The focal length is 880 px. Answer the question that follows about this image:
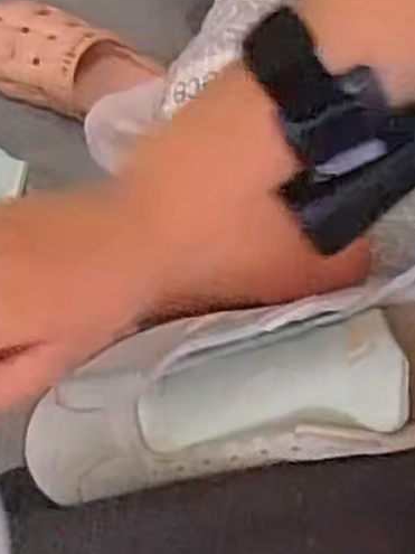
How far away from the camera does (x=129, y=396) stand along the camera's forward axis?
0.439 m

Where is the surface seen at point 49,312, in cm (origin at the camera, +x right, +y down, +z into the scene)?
(-5.8, 1.3, 31.8)

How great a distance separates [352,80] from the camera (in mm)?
298

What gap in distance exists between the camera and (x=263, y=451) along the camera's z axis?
1.336 feet

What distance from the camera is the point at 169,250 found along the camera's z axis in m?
0.333

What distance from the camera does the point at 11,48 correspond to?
0.974 m

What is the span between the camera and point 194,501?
0.415 meters

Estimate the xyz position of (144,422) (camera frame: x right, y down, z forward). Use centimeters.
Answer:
(-3.1, 7.0, 43.3)

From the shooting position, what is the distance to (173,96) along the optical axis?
21.76 inches

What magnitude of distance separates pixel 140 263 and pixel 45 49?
0.712m

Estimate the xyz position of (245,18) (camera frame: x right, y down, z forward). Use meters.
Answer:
(0.023, -0.156, 0.525)

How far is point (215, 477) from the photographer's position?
41.7 centimetres

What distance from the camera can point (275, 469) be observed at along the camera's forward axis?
16.12 inches
